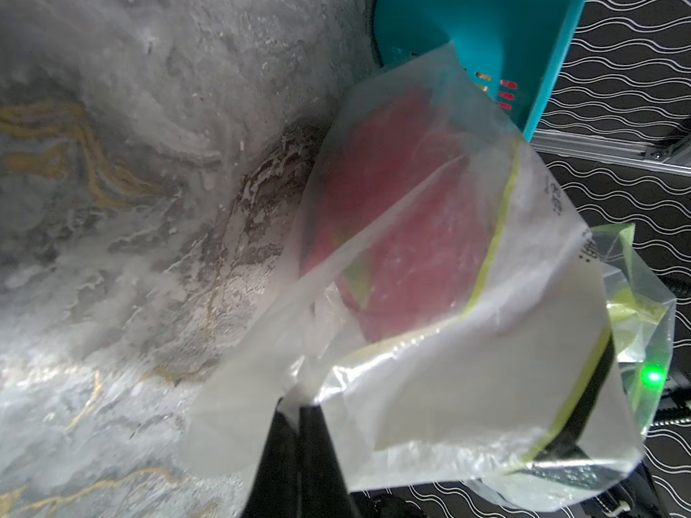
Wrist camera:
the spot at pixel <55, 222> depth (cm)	7.6
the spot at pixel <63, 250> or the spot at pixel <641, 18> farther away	spot at pixel <641, 18>
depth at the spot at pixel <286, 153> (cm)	16.3
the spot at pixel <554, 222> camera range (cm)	12.8
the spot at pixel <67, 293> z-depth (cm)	8.4
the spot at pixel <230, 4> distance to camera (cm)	10.5
